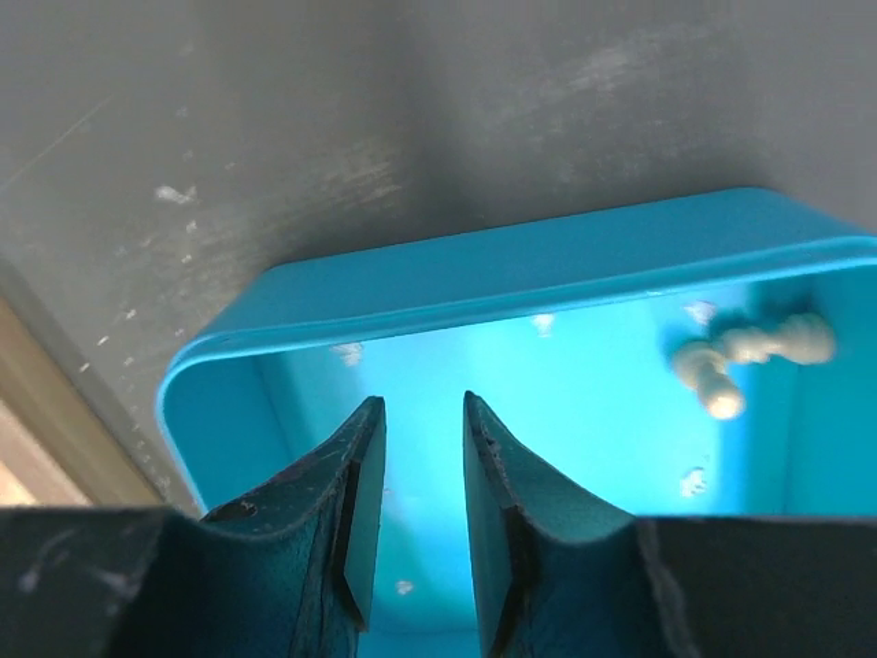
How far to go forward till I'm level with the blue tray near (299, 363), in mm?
35 mm
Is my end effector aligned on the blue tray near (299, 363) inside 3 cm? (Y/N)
N
